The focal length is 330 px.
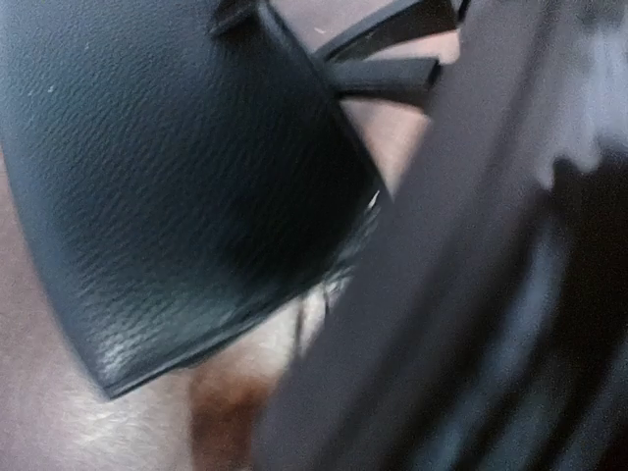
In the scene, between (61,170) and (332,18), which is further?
(332,18)

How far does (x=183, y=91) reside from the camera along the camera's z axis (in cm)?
9.1

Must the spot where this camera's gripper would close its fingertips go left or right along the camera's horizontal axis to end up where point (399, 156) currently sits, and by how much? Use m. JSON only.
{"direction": "right", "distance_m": 0.032}

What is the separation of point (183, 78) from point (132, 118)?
2.1 centimetres

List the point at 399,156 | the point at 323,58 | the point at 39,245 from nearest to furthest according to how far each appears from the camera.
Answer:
the point at 39,245 < the point at 323,58 < the point at 399,156

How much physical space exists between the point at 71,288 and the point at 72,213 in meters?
0.023

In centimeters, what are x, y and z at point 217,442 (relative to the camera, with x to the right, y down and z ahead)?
(-3.6, 6.8, 9.7)

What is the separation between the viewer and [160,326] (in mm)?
86

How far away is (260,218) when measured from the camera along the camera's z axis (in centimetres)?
9.3

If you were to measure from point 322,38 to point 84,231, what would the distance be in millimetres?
126

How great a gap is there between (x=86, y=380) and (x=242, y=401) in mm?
56

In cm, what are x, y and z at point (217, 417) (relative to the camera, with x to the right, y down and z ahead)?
(-3.6, 5.9, 9.8)

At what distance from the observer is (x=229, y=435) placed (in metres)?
0.098

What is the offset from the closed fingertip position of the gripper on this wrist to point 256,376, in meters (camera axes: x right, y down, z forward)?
(-0.023, -0.008, 0.012)

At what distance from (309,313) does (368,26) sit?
4.08 inches

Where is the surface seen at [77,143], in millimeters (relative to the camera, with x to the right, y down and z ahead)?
(-79, -33, 83)

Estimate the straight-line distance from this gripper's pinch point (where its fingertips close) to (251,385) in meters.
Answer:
0.028

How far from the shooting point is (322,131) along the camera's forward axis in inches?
3.85

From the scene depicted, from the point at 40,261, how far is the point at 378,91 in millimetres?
117

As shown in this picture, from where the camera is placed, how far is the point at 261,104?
0.095 metres

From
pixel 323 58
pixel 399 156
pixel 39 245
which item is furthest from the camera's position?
pixel 399 156

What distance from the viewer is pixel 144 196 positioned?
86 millimetres

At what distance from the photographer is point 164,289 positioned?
86 mm

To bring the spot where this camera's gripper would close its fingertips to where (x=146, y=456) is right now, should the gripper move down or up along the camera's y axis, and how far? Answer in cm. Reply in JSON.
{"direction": "down", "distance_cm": 2.1}

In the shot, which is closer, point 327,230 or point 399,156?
point 327,230

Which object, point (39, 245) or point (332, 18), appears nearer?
point (39, 245)

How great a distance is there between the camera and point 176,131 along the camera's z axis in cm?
9.0
